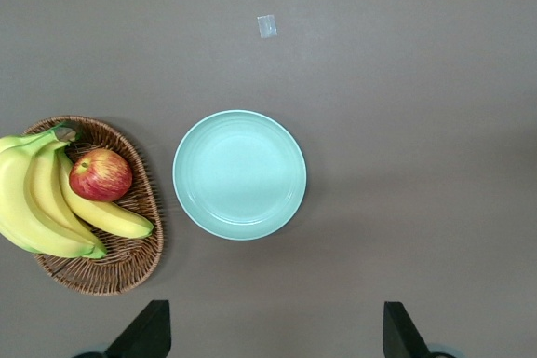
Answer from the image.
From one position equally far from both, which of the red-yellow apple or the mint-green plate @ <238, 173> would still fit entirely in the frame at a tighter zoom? the red-yellow apple
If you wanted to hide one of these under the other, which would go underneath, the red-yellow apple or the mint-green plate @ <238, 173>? the red-yellow apple
